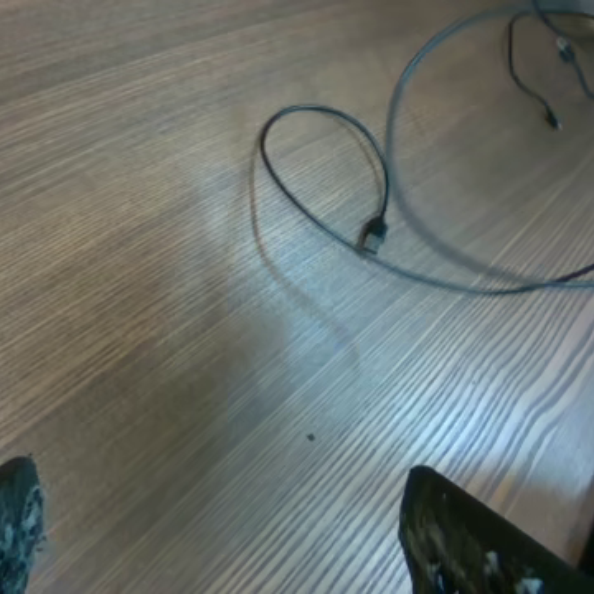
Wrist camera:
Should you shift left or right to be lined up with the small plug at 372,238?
It's right for the small plug at 372,238.
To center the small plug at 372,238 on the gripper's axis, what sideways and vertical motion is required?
It's 110mm right and 67mm down.
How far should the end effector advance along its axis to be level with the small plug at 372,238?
The small plug at 372,238 is 318mm ahead.
